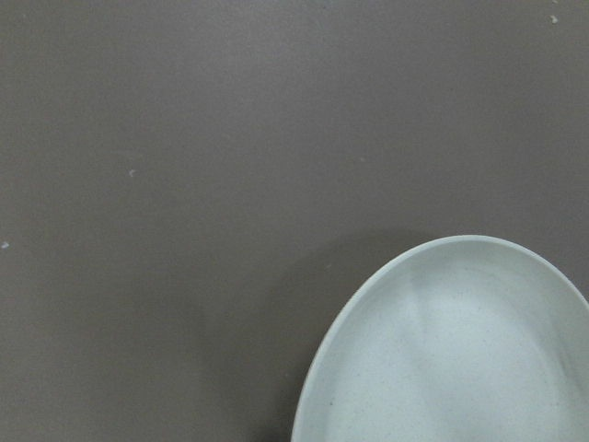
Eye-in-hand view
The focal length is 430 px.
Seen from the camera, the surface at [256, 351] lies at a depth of 0.194 metres.
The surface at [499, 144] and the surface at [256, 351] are 0.194 metres apart.
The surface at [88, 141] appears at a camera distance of 0.181 metres.
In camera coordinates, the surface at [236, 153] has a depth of 0.204 metres.
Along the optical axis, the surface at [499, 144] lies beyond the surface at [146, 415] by 0.092 metres.
